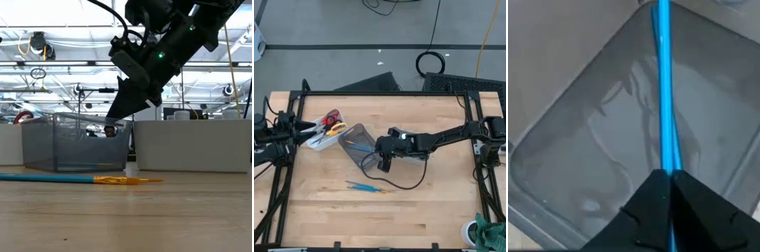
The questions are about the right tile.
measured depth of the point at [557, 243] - 17.6cm.
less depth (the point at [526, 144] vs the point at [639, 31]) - The point at [526, 144].
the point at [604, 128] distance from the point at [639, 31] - 8.1cm.
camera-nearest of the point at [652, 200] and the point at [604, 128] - The point at [652, 200].
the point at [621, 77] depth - 22.3cm.
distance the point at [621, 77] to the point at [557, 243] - 11.2cm.
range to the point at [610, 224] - 6.7cm.
